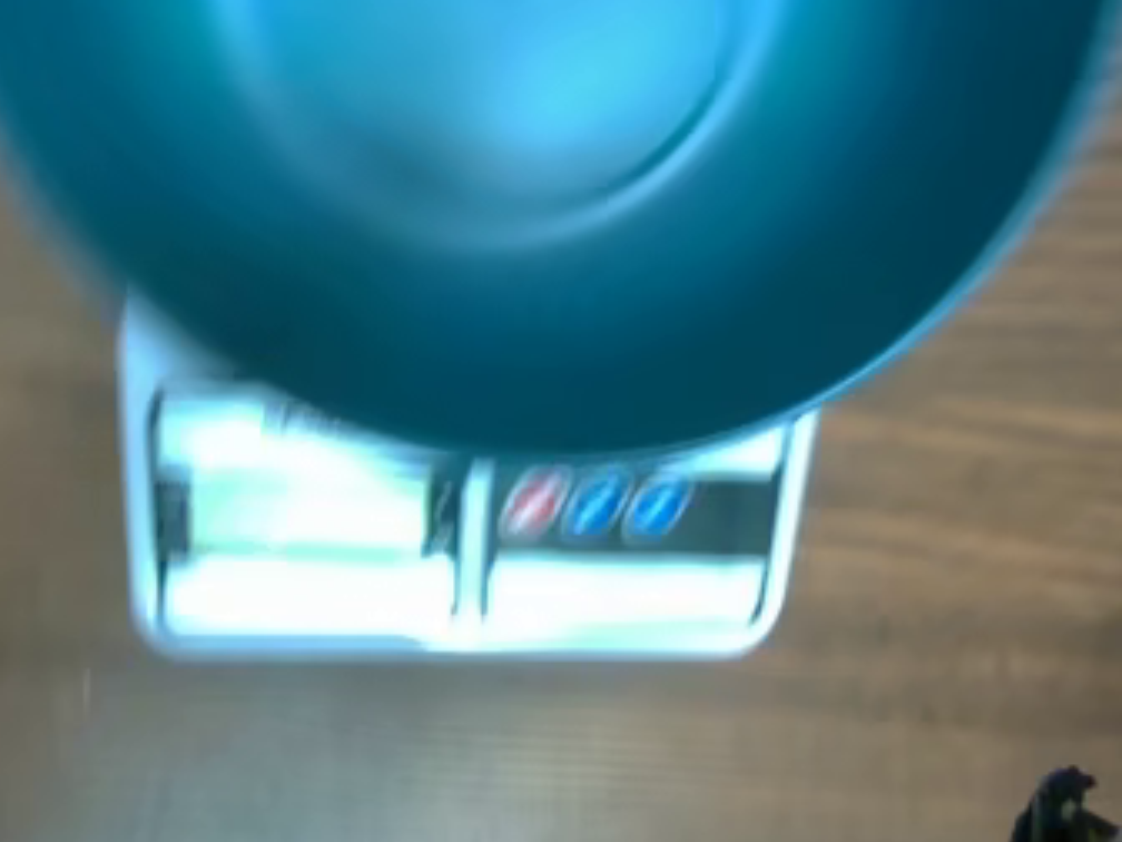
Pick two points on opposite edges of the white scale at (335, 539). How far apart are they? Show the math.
Actual size ≈ 15.3 cm
Edge pixels: (125, 475), (787, 583)
Size in pixels = √((787 - 125)² + (583 - 475)²) = 671 px
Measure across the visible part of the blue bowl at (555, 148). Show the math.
Actual size ≈ 14.4 cm
Edge pixels: (11, 162), (1060, 162)
Size in pixels = 1060 - 11 = 1049 px
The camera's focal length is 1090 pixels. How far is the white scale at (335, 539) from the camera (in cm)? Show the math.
Distance from the camera = focal length · actual size / size in pixels = 1090 · 15.3 / 671 = 24.9 cm
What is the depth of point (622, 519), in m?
0.249
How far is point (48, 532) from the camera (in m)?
0.254
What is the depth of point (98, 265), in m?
0.144
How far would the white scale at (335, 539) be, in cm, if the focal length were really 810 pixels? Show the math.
Distance from the camera = focal length · actual size / size in pixels = 810 · 15.3 / 671 = 18.5 cm
